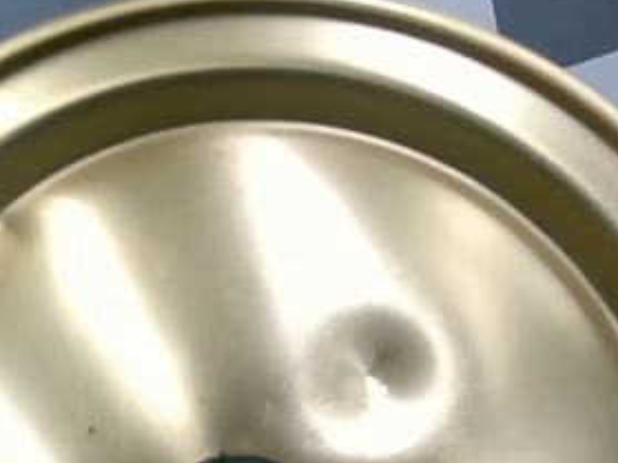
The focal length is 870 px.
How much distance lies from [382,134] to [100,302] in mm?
58

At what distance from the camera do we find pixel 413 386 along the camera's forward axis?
0.487ft

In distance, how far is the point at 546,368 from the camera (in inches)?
5.82

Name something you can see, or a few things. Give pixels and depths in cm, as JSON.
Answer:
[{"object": "lid", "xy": [324, 253], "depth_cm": 15.3}]

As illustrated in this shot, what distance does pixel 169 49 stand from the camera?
15.6 centimetres

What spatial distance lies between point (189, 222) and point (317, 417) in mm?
42

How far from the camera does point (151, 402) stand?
14.9cm

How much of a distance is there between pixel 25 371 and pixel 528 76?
0.102 m

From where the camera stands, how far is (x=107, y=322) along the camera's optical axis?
0.153 m

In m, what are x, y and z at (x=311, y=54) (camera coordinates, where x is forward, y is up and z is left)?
(0.154, 0.030, 0.000)

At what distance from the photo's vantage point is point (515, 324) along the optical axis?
0.490ft

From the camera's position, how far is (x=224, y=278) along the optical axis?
15.3 cm

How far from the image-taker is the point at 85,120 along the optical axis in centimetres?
15.7

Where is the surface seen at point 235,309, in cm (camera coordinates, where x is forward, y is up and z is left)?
(15.2, -1.4, 1.3)
